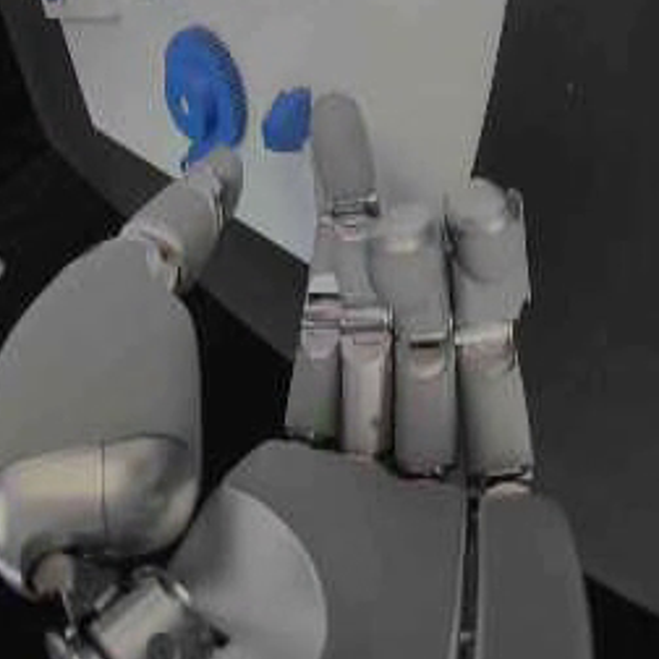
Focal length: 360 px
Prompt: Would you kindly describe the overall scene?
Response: A grey robotic hand with jointed fingers reaches over a pale surface. Two bright blue items lie near its fingertips, one rounded with a ridged edge and the other smaller and irregular. The surroundings are dark grey and black.

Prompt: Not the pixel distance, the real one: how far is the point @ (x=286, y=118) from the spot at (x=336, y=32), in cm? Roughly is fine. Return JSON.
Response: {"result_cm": 4}

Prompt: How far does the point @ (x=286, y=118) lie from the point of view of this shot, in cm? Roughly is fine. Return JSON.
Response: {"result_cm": 14}

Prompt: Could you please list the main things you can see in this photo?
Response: Robotic hand, blue objects, pale surface

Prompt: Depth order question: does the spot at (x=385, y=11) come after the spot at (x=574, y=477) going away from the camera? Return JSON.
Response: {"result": false}

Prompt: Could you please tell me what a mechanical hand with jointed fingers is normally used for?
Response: It is normally used for grasping and handling objects.

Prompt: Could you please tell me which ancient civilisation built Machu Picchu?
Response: The Inca

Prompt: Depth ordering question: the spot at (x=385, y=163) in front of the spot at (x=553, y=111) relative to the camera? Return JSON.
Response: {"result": false}

